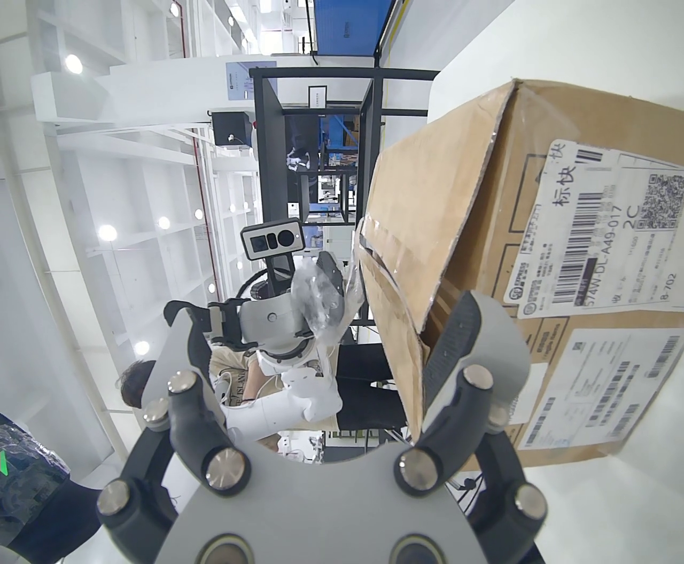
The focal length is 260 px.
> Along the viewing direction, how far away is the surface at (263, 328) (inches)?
9.4 in
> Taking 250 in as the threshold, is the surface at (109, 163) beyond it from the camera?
no
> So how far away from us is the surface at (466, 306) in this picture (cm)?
9.3 cm
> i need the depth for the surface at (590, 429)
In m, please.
0.169 m
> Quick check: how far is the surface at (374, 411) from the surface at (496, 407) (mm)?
893 mm
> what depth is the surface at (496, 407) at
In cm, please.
7.4 cm
